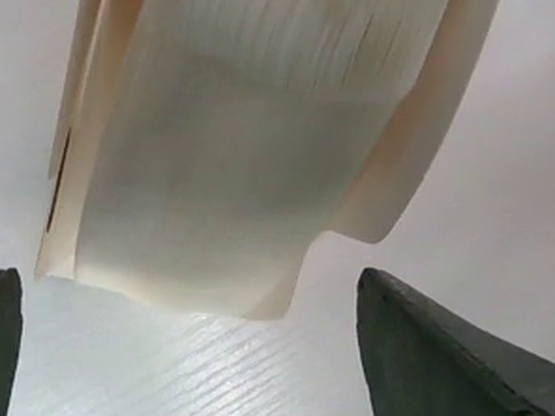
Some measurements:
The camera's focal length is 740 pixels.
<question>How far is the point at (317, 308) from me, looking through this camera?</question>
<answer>I'd say 9.2 in.</answer>
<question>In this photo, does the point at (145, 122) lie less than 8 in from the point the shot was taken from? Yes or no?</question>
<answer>yes</answer>
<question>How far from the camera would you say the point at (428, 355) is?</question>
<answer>It's about 4.2 in away.</answer>
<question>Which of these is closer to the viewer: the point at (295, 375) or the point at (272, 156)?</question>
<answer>The point at (272, 156) sits closer.</answer>
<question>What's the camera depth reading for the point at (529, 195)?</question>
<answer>9.6 in.</answer>
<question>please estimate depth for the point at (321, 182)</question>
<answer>The point at (321, 182) sits about 5.2 in away.</answer>
